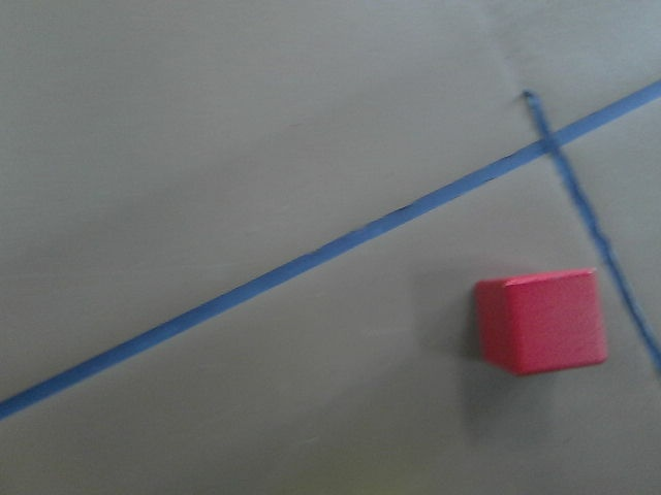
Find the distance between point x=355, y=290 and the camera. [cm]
~29.4 centimetres

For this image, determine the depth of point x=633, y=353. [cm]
~29.8 centimetres

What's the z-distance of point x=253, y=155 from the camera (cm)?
~29.8 centimetres

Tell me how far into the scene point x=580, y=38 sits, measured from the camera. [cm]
~31.4 centimetres

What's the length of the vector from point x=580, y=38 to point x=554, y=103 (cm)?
~4.9 centimetres

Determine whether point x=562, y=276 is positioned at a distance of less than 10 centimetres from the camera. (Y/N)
N

